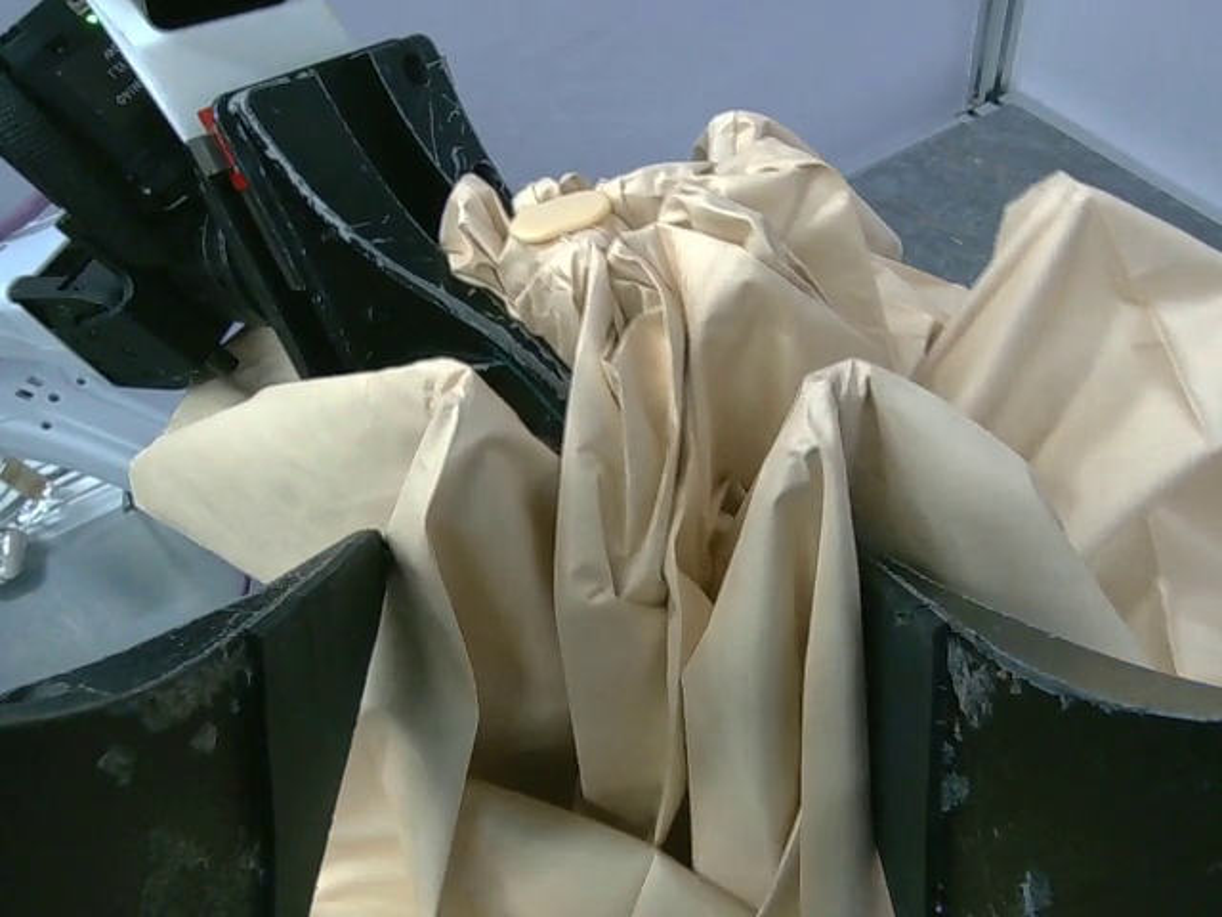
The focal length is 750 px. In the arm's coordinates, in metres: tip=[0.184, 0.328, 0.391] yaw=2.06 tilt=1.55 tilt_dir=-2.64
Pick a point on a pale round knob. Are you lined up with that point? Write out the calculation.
Pale round knob: pixel (566, 214)
Going straight down, the gripper lands at: (597, 549)
Offset right in the image: about 0.002 m
Offset up in the image: about 0.061 m
Image right, in the arm's axes = (cos(yaw), sin(yaw)) = (cos(2.06), sin(2.06)) = (-0.470, 0.883)
Image up, in the arm's axes = (-sin(yaw), cos(yaw)) = (-0.883, -0.470)
Move = offset right * image right + offset up * image up = 0.002 * (-0.470, 0.883) + 0.061 * (-0.883, -0.470) = (-0.055, -0.027) m
Target = tip + move = (0.184, 0.328) + (-0.055, -0.027) = (0.129, 0.301) m
Length of the move = sqrt((-0.055)^2 + (-0.027)^2) = 0.061 m
Lined up (within 0.02 m)? 0.061 >= 0.02, so no
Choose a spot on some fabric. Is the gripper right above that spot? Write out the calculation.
Fabric: pixel (617, 669)
Going straight down, the gripper lands at: (597, 549)
Offset right in the image: about 0.003 m
Offset up in the image: about -0.023 m
Image right, in the arm's axes = (cos(yaw), sin(yaw)) = (cos(2.06), sin(2.06)) = (-0.470, 0.883)
Image up, in the arm's axes = (-sin(yaw), cos(yaw)) = (-0.883, -0.470)
Move = offset right * image right + offset up * image up = 0.003 * (-0.470, 0.883) + (-0.023) * (-0.883, -0.470) = (0.019, 0.013) m
Target = tip + move = (0.184, 0.328) + (0.019, 0.013) = (0.203, 0.341) m
Length of the move = sqrt(0.019^2 + 0.013^2) = 0.023 m
Lined up (within 0.02 m)? 0.023 >= 0.02, so no
